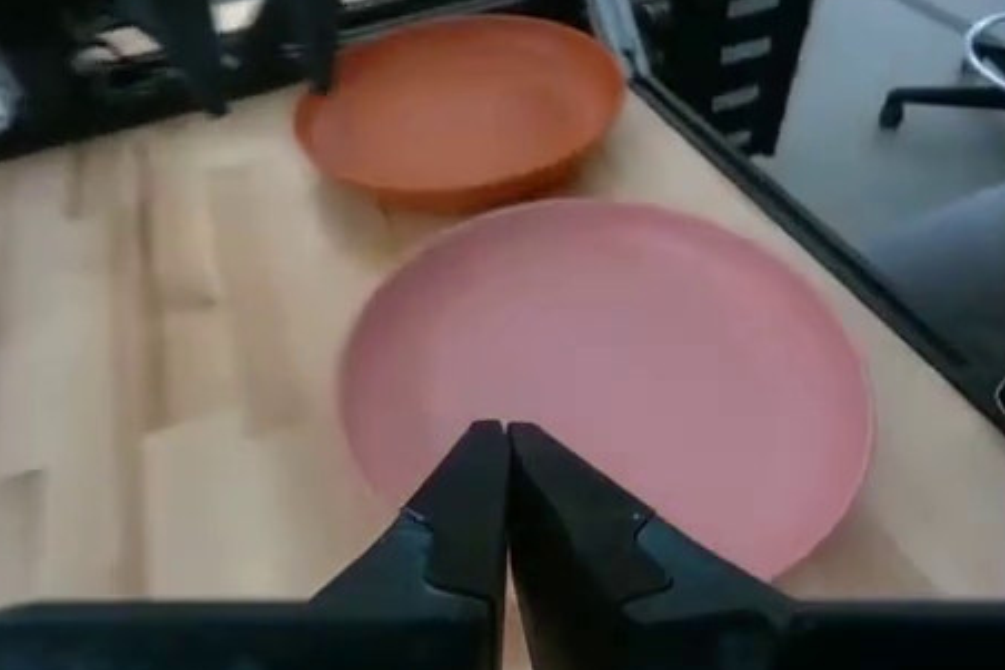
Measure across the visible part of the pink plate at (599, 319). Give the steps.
Actual size ≈ 20.4 cm
Edges: (359, 319), (870, 427)
Size in pixels = √((870 − 359)² + (427 − 319)²) = 522 px
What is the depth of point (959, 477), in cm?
25.3
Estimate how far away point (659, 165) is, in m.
0.398
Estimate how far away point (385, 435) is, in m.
0.293
